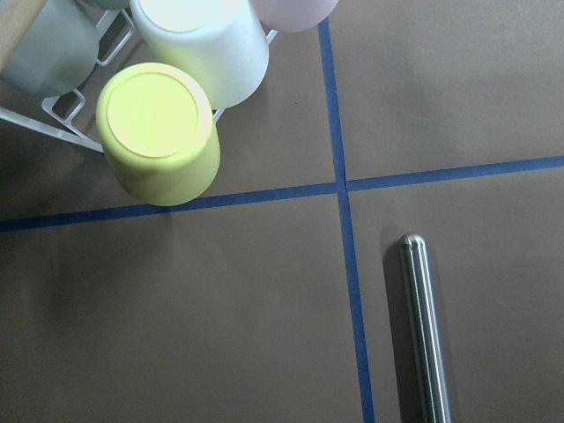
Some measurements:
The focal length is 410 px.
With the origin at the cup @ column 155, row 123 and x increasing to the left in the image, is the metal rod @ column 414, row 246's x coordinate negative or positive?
Negative
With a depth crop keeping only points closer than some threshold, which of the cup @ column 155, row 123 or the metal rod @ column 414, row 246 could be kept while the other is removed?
The cup
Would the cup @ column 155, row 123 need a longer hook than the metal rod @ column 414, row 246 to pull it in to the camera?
No
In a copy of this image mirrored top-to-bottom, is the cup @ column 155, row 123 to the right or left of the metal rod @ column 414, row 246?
Left
